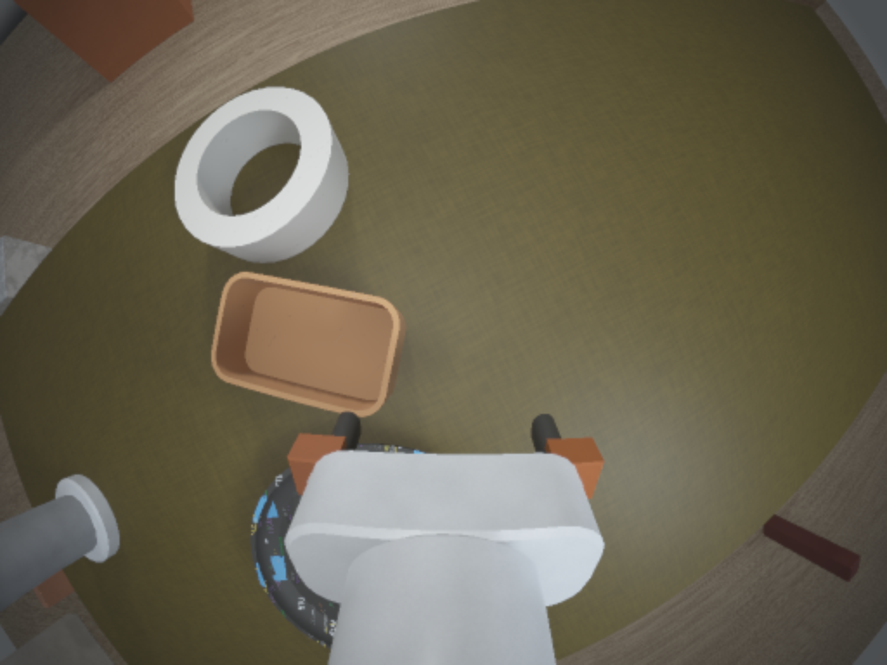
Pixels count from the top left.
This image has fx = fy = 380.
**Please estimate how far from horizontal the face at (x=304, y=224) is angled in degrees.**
90 degrees

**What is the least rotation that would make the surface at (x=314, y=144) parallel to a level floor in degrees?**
0 degrees

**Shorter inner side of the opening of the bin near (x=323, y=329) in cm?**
5.9 cm

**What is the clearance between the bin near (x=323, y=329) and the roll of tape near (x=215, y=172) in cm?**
1.5 cm

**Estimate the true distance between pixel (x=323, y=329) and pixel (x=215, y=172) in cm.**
14.0 cm

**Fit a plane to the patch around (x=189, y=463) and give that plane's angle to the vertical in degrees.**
90 degrees

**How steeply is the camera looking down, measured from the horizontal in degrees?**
88 degrees

